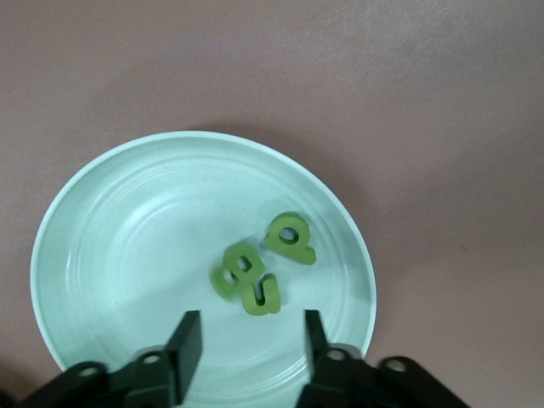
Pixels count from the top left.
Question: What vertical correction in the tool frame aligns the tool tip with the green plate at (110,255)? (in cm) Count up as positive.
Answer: 2.3

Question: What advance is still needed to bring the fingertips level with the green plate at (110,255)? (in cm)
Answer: 4.8

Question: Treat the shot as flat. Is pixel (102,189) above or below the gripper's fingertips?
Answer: above

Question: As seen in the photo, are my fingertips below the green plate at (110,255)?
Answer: yes

